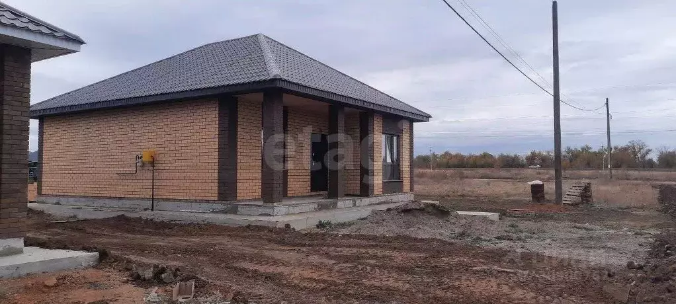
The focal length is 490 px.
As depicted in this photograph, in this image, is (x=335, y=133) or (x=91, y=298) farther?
(x=335, y=133)

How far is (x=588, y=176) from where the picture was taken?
165 ft

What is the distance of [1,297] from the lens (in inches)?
200

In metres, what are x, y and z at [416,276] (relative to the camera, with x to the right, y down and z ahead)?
(1.06, 1.68, 6.68)

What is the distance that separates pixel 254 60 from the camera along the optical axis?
12984 mm

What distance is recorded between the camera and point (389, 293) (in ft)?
18.9

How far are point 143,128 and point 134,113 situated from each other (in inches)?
23.9

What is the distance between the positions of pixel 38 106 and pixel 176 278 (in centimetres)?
1289

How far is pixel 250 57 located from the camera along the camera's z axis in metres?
13.5

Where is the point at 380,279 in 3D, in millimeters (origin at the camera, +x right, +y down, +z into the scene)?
(554, 1680, 6527)

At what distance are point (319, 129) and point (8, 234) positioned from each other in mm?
10522

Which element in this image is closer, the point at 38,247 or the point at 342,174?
the point at 38,247

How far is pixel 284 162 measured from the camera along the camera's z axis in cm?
1460

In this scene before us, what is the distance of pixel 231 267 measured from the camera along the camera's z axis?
23.2 feet

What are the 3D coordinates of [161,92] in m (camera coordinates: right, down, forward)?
(-4.52, -1.51, 12.65)

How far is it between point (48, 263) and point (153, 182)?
7263 mm

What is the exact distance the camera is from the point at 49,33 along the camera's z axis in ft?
21.9

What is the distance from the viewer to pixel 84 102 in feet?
46.8

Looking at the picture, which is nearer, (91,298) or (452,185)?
(91,298)

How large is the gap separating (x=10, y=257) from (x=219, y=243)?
11.5 ft

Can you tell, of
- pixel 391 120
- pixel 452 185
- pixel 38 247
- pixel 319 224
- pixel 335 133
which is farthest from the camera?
pixel 452 185

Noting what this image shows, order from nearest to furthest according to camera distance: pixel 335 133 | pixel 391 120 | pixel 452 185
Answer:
pixel 335 133 < pixel 391 120 < pixel 452 185

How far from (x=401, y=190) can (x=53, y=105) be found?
38.1ft
